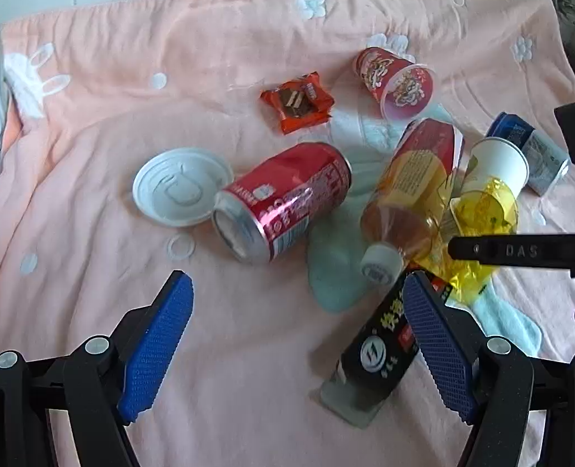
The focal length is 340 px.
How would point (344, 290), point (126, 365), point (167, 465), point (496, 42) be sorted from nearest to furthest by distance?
point (126, 365), point (167, 465), point (344, 290), point (496, 42)

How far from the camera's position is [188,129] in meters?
0.374

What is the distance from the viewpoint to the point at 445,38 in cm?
40.5

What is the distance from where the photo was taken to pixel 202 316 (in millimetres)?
243

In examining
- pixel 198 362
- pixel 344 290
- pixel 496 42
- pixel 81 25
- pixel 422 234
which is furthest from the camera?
pixel 496 42

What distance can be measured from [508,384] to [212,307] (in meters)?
0.217

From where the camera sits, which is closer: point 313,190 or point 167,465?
point 167,465

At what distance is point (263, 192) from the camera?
240 mm

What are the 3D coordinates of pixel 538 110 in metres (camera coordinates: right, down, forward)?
(0.430, -0.195, 0.442)

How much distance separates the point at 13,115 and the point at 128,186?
19.1cm

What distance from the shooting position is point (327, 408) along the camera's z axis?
20.8 centimetres

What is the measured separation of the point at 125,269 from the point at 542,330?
367 mm

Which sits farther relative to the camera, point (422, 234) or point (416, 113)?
point (416, 113)

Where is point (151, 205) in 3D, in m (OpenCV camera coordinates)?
(-0.124, -0.023, 0.295)

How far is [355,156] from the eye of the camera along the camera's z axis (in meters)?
0.367

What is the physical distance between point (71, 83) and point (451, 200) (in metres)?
0.453

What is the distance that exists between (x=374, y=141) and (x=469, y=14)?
0.282m

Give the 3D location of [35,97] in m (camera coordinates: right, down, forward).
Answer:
(-0.318, -0.155, 0.317)

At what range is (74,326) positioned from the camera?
0.219 metres

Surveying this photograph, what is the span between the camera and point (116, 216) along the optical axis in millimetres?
290

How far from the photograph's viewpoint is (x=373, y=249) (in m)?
0.243

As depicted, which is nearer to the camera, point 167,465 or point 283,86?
point 167,465

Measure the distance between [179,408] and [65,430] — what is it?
8.7 cm
